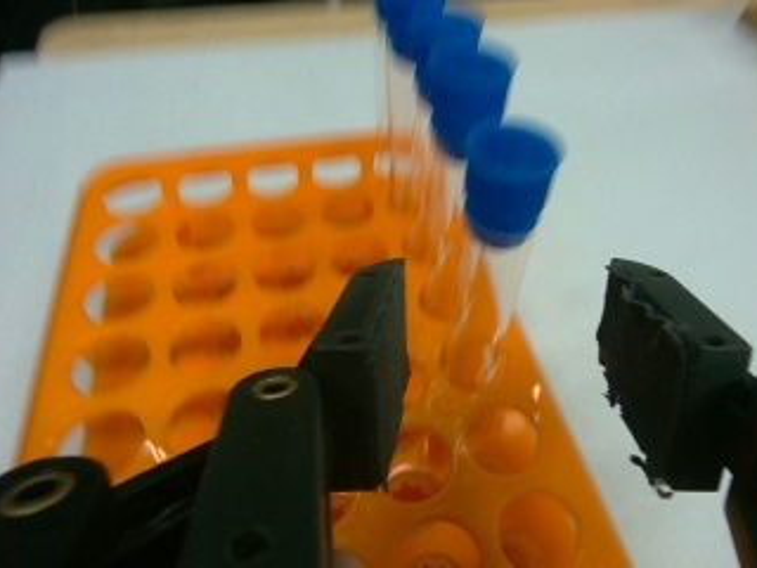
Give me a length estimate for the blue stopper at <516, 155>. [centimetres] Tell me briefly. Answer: The maximum extent of the blue stopper at <516, 155> is roughly 2.1 cm.
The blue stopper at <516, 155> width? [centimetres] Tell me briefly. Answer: Width-wise, the blue stopper at <516, 155> comes in at 1.4 cm.
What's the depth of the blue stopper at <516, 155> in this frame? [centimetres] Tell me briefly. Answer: The z-distance from the camera to the blue stopper at <516, 155> is 8.9 cm.
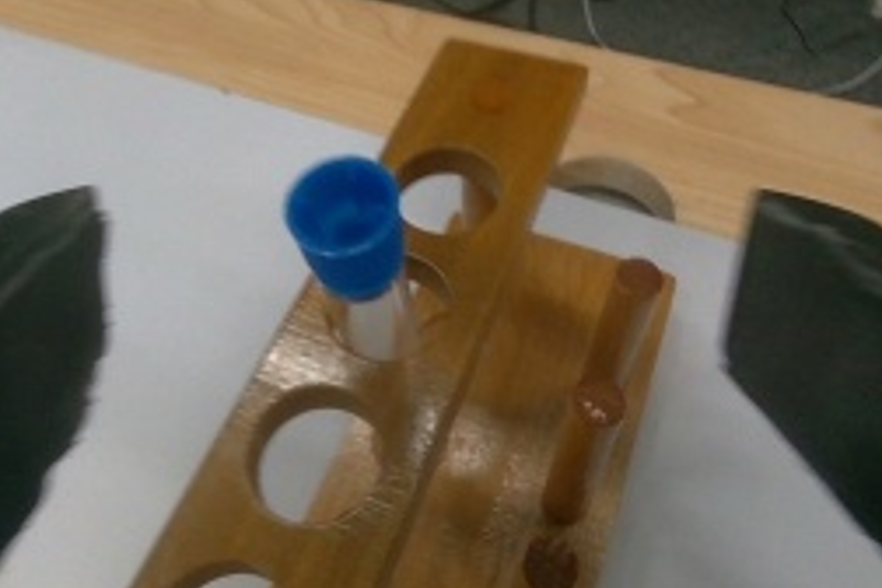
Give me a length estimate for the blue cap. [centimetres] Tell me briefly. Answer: The maximum extent of the blue cap is roughly 2.0 cm.
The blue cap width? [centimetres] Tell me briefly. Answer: Width-wise, the blue cap comes in at 1.4 cm.
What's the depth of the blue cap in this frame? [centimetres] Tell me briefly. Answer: The z-distance from the camera to the blue cap is 10.8 cm.
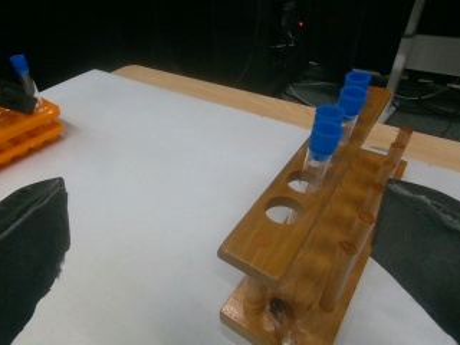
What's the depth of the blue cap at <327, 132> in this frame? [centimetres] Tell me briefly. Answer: The z-distance from the camera to the blue cap at <327, 132> is 18.0 cm.
